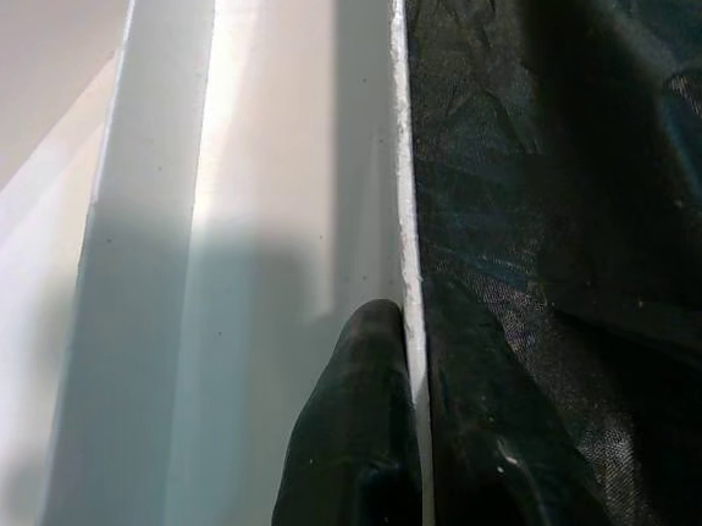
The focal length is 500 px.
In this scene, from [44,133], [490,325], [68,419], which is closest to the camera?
[490,325]

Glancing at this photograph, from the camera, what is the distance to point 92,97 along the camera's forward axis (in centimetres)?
21.4

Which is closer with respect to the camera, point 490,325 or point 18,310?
point 490,325

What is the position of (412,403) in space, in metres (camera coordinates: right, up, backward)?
(0.009, -0.020, -0.070)

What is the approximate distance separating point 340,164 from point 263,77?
0.06 metres

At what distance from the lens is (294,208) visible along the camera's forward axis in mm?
169

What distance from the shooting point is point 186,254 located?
0.17 m

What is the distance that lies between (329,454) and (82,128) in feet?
0.67

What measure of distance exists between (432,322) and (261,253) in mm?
103

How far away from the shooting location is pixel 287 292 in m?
0.16

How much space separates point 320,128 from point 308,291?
0.06 m

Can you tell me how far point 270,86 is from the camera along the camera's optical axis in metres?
0.19

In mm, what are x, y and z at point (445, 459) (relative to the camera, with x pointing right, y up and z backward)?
(12, -25, -63)

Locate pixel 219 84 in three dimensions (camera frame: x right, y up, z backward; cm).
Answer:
(-5.3, 7.1, -19.7)

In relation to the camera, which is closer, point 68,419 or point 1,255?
point 68,419

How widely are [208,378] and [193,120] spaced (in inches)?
3.85

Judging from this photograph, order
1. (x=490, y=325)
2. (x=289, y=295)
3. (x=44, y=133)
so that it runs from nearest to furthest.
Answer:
1. (x=490, y=325)
2. (x=289, y=295)
3. (x=44, y=133)

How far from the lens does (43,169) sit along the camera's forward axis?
0.695 feet

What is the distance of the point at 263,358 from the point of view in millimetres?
152

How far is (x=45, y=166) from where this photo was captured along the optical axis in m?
0.21

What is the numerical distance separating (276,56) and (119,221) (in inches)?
3.74

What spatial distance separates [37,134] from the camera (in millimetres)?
215

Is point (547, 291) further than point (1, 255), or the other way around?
point (1, 255)
